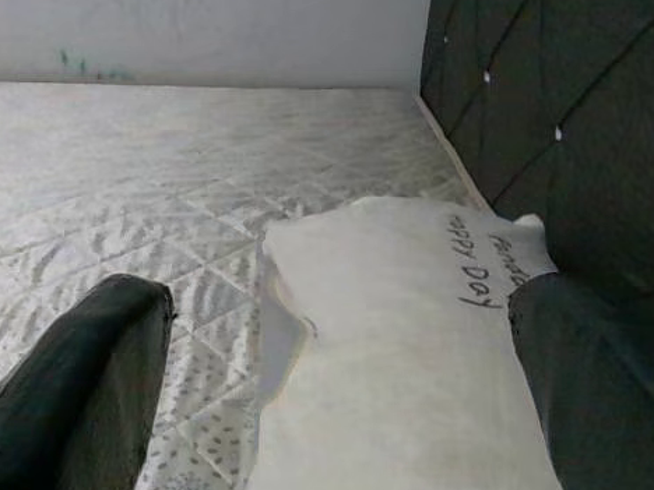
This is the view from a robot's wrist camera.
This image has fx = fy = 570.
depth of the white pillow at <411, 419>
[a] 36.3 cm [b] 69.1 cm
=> [a] 36.3 cm
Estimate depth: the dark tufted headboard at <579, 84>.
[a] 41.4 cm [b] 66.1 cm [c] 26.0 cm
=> [b] 66.1 cm
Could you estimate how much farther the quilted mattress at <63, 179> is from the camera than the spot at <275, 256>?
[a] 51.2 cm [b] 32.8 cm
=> [b] 32.8 cm
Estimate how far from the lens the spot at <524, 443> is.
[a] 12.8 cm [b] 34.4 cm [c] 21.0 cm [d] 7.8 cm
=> [b] 34.4 cm
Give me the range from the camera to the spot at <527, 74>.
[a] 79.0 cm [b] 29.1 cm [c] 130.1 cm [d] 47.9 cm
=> [a] 79.0 cm
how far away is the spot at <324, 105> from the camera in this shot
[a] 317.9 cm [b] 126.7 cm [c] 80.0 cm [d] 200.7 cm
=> [b] 126.7 cm
